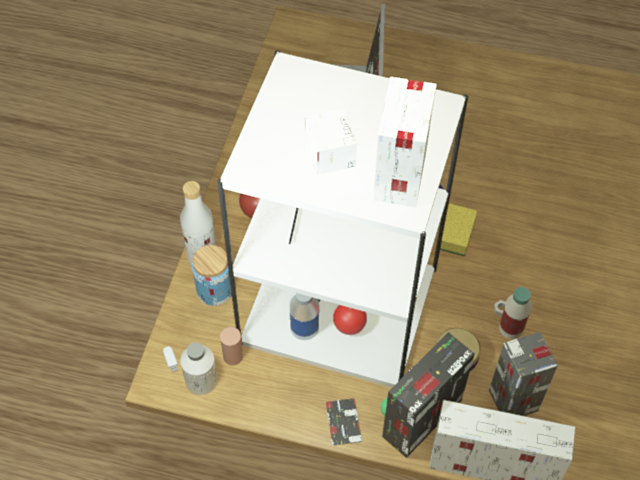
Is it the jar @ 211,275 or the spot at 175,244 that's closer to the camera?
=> jar @ 211,275
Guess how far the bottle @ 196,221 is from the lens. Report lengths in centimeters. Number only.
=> 201
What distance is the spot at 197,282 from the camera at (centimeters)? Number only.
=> 203
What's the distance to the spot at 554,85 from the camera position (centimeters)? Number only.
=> 240
